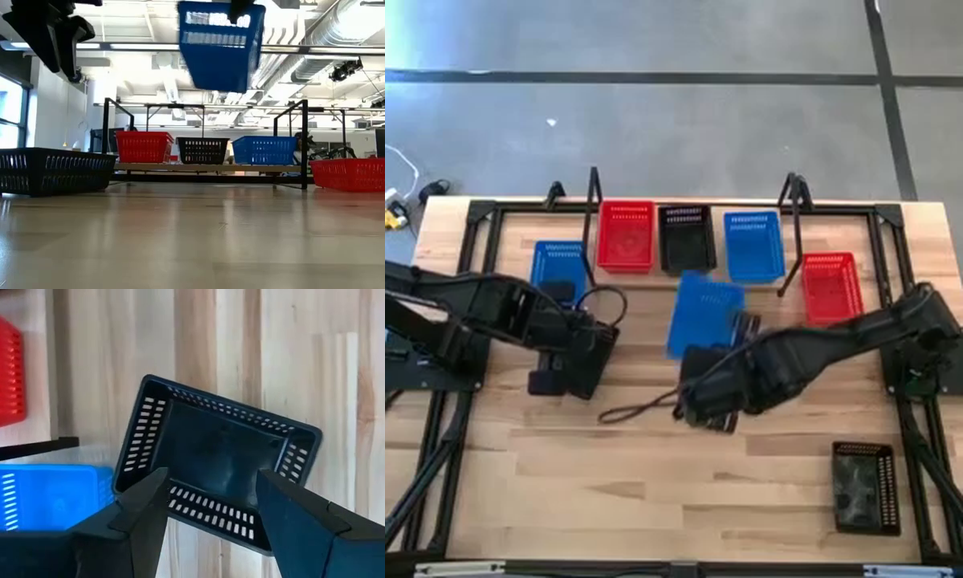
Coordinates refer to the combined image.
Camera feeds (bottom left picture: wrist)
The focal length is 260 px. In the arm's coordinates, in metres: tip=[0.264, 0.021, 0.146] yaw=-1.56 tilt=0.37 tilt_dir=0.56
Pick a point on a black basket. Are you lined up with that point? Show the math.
Black basket: at (216, 462)
Where the gripper would land: (235, 448)
Offset right in the image: about -0.020 m
Offset up in the image: about -0.016 m
Image right, in the arm's axes = (cos(yaw), sin(yaw)) = (cos(-1.56), sin(-1.56)) = (0.011, -1.000)
Image up, in the arm's axes = (-sin(yaw), cos(yaw)) = (1.000, 0.011)
Move = offset right * image right + offset up * image up = -0.020 * (0.011, -1.000) + (-0.016) * (1.000, 0.011) = (-0.016, 0.020) m
New position = tip + move = (0.264, 0.021) + (-0.016, 0.020) = (0.248, 0.041) m
Distance to move = sqrt((-0.016)^2 + 0.020^2) = 0.026 m
Lined up (within 0.02 m)? 0.026 >= 0.02, so no
